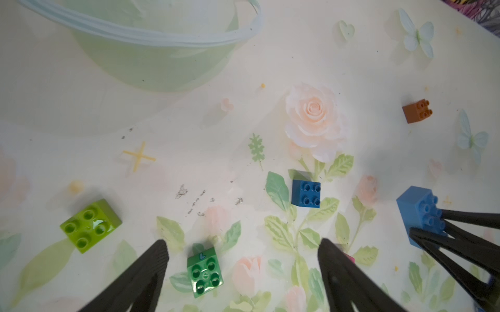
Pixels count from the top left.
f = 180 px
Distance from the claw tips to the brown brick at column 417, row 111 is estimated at 39.7 centimetres.
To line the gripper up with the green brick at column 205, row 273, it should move 4.1 centimetres to the left and 10.5 centimetres down.
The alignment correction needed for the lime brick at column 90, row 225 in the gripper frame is 14.4 centimetres to the left and 4.5 centimetres down.
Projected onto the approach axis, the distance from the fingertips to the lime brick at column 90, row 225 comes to 5.5 centimetres.
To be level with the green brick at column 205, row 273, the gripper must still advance 4.9 centimetres.
